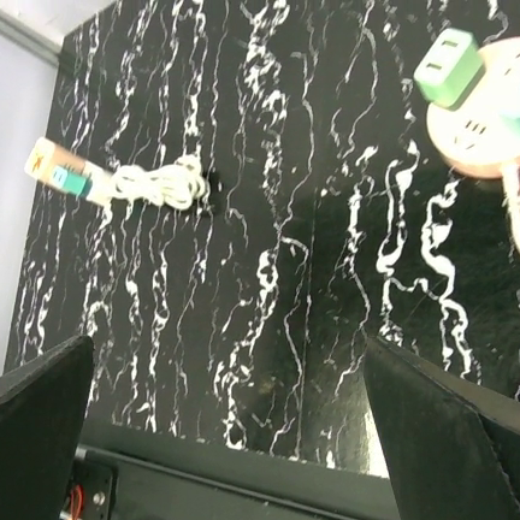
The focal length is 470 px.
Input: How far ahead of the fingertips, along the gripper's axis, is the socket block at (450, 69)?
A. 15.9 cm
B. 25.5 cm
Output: B.
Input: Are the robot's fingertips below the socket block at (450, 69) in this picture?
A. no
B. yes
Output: B.
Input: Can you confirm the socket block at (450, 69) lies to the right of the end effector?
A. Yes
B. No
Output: A.
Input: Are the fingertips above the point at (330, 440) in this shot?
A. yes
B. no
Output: A.
